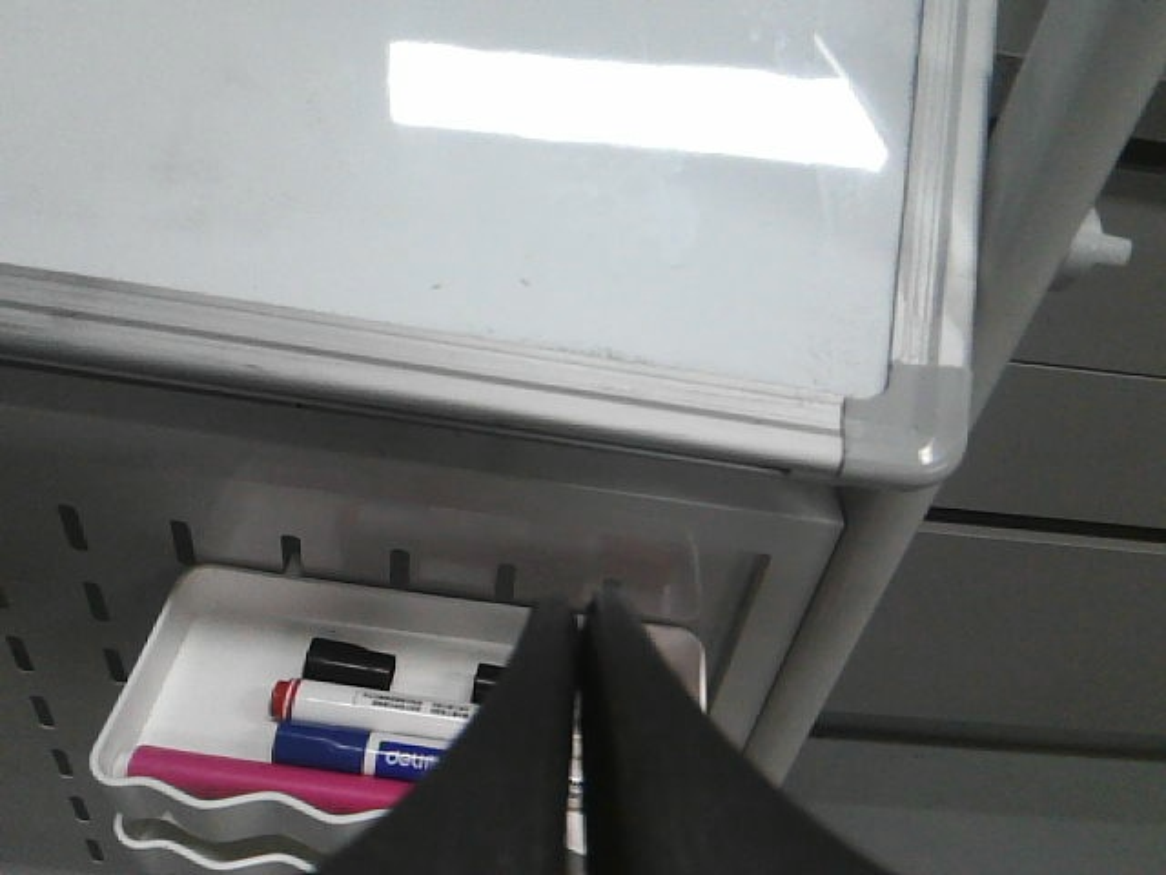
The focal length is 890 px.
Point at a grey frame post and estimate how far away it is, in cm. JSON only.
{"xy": [875, 584], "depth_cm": 30.9}
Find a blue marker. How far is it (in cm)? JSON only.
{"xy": [356, 748], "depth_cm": 30.6}
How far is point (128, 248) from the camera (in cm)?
22.1
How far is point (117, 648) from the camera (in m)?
0.378
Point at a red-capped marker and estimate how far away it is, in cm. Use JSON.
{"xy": [367, 700], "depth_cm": 32.2}
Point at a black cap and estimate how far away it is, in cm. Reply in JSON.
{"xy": [350, 662], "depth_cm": 33.3}
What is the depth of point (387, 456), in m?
0.282
